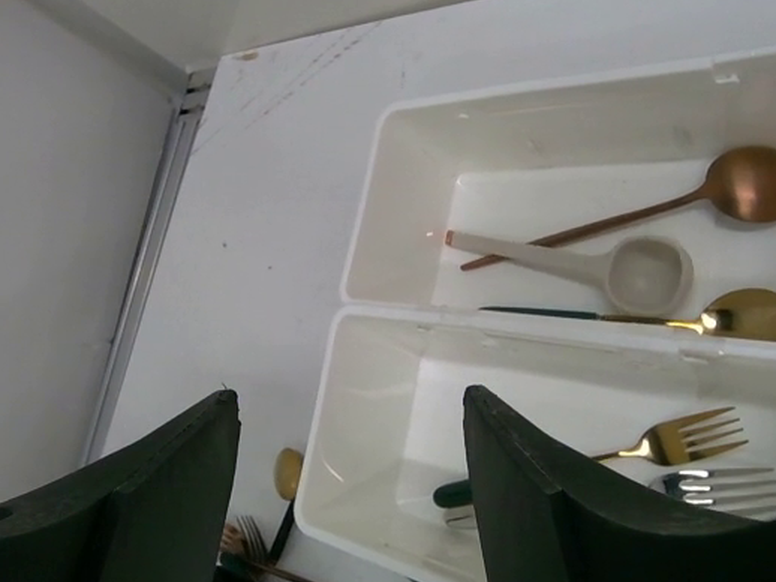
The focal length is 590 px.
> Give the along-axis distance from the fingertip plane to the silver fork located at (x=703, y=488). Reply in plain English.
Ignoring sideways offset, the silver fork located at (x=703, y=488) is ahead of the fingertips along the gripper's axis by 5.1 cm.
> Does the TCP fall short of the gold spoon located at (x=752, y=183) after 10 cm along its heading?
Yes.
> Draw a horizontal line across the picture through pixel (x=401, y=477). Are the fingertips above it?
Yes.
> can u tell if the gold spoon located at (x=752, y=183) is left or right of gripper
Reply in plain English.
In this image, the gold spoon located at (x=752, y=183) sits on the gripper's right.
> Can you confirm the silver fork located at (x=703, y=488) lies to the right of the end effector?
Yes.
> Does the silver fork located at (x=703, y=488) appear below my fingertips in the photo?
Yes.
